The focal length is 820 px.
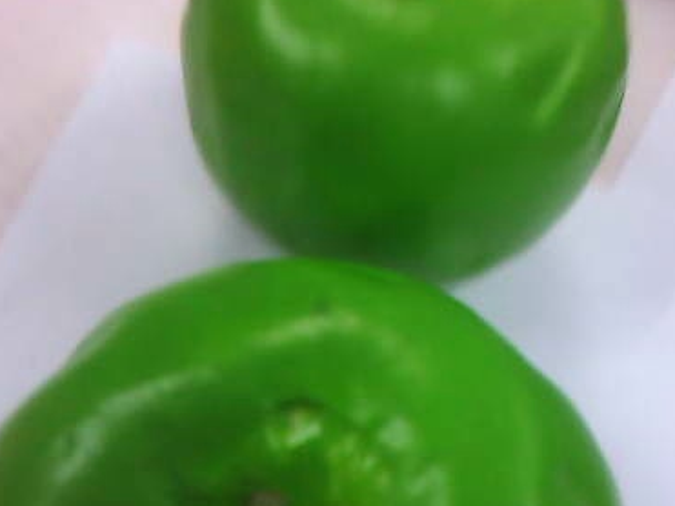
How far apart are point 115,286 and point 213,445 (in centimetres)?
10.5

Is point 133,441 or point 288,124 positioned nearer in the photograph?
point 133,441

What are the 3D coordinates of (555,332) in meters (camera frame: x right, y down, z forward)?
(0.049, 0.018, 0.183)

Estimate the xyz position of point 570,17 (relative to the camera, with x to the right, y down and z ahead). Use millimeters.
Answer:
(38, -38, 135)

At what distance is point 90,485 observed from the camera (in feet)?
0.27

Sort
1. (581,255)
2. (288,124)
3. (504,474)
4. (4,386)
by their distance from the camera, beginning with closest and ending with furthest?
(504,474)
(288,124)
(4,386)
(581,255)

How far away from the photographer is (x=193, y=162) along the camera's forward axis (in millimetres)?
198

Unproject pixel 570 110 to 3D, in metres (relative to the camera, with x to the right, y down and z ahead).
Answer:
(0.038, -0.023, 0.136)

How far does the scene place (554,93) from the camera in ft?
0.44

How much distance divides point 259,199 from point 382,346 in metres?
0.07

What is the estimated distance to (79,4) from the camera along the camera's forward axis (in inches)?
8.60

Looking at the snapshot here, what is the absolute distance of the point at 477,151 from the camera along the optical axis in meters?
0.13

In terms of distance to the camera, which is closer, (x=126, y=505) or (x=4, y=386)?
(x=126, y=505)

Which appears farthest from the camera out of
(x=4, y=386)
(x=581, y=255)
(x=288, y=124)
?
(x=581, y=255)

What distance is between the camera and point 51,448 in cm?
8.4

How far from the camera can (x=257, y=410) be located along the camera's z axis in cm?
8.4

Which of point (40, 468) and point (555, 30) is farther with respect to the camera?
point (555, 30)

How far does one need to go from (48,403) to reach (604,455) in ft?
0.40

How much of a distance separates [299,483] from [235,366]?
0.01 meters

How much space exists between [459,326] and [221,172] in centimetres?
7.8

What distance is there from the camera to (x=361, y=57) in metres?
0.13

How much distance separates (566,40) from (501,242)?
0.04 m

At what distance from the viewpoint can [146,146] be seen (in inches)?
7.85
